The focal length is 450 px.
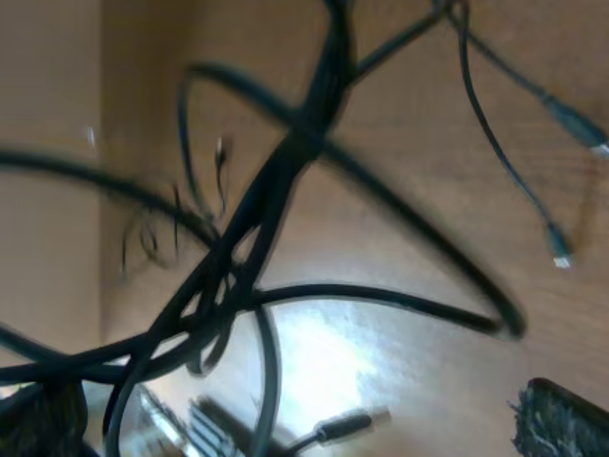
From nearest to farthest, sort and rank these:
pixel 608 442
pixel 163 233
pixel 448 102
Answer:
pixel 608 442, pixel 448 102, pixel 163 233

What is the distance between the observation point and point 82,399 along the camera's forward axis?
9.5 centimetres

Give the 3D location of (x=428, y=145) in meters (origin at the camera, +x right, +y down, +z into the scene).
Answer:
(0.092, -0.062, 0.337)

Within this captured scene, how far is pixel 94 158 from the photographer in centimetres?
79.0

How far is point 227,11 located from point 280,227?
0.828 ft

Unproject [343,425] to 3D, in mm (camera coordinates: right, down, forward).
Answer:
(36, 182, 415)

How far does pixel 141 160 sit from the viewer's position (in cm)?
68.1

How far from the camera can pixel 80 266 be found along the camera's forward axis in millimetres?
809

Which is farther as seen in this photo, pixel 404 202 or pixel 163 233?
pixel 163 233

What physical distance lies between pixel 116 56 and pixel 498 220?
2.173 ft

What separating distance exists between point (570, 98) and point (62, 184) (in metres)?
0.754

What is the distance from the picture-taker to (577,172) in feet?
0.875

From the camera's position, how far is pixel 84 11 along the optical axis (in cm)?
73.6

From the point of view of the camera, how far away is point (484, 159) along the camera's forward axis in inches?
12.10

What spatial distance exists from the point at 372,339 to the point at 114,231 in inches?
21.49

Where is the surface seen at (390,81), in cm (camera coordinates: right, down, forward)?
(6.8, -11.6, 35.7)

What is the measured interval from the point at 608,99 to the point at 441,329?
18.5 cm

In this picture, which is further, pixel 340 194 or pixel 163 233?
pixel 163 233

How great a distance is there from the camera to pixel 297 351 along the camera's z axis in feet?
1.490

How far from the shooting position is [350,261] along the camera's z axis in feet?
1.307

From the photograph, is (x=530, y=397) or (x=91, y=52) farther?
(x=91, y=52)

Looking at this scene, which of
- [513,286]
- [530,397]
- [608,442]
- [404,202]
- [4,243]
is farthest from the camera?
[4,243]

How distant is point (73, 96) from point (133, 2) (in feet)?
0.626
